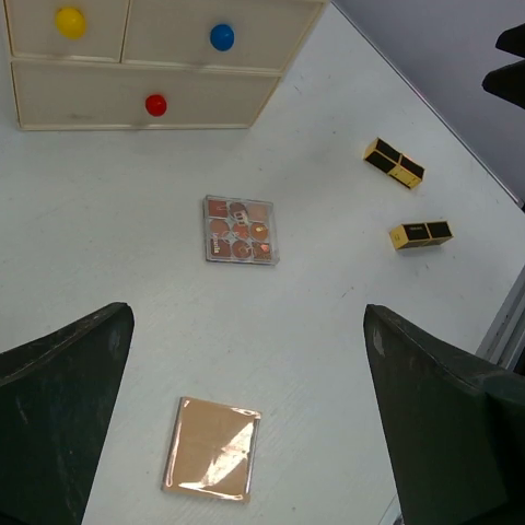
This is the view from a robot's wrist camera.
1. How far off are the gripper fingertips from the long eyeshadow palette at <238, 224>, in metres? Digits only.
0.271
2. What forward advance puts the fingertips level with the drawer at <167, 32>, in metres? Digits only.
0.259
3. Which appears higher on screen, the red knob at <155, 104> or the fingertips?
the red knob at <155, 104>
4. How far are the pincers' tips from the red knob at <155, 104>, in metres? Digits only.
0.297
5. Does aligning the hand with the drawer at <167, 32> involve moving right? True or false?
false
